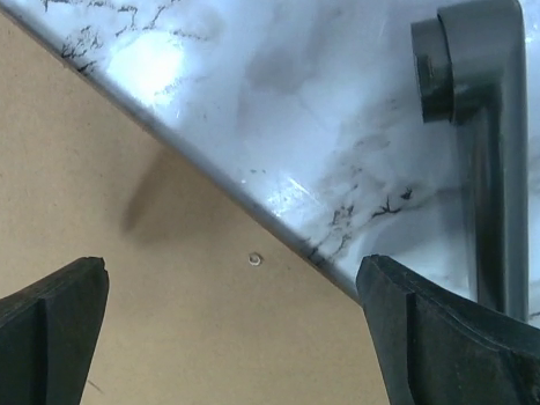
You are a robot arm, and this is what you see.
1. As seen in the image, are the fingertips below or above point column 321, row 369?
above
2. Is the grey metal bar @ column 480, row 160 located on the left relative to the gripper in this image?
no
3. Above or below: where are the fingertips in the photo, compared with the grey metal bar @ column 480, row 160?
below
